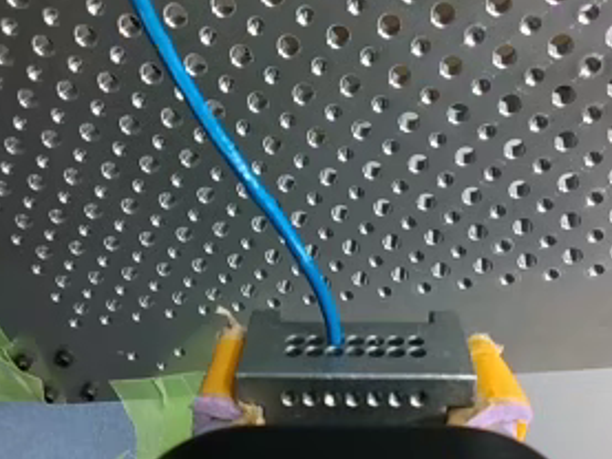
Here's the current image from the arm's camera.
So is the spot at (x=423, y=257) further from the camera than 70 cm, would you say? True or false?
false
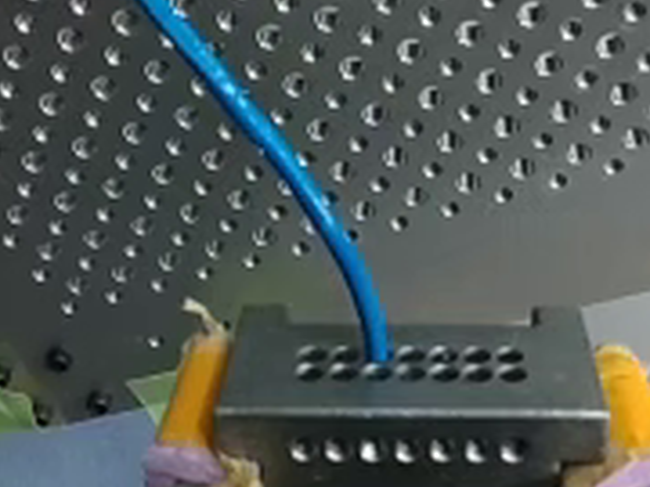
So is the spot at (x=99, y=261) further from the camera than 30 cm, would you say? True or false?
true
